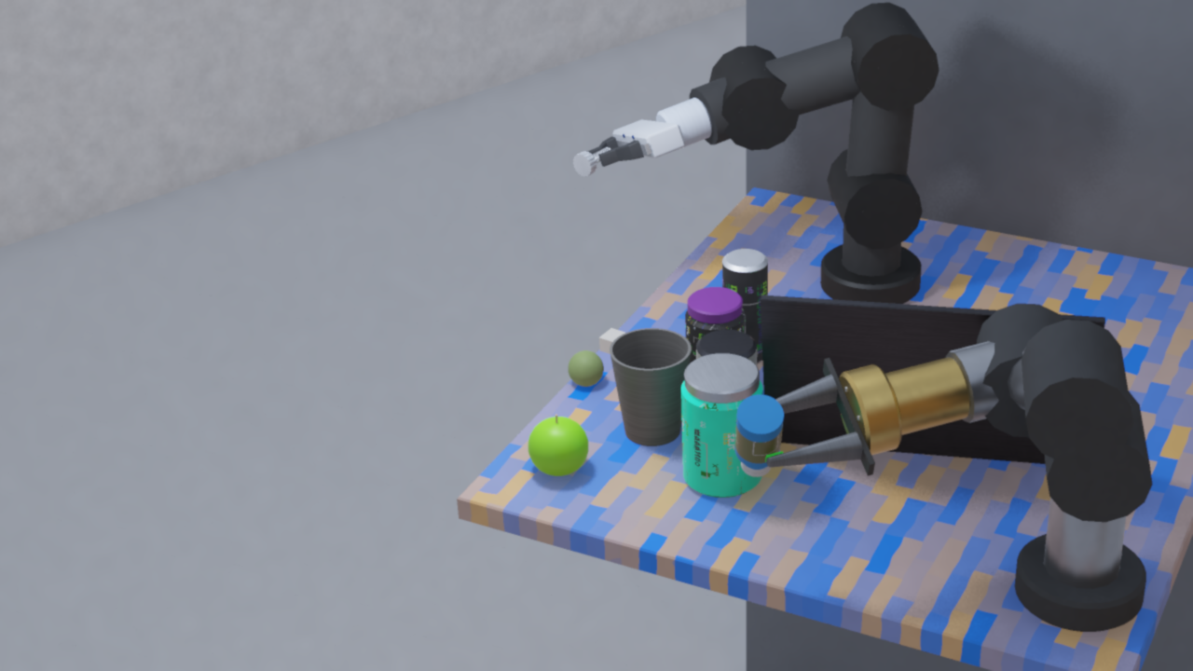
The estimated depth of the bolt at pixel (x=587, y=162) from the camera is 219 centimeters.
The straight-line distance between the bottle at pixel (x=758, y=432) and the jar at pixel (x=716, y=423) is 19 centimeters.
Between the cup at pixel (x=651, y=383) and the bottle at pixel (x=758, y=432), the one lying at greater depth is the cup.
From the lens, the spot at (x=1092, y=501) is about 168 centimeters away.
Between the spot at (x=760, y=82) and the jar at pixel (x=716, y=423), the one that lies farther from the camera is the spot at (x=760, y=82).
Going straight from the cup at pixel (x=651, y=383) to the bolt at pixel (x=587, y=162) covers 33 centimeters.
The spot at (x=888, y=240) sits 224 centimeters from the camera.
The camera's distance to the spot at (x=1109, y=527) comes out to 171 centimeters.
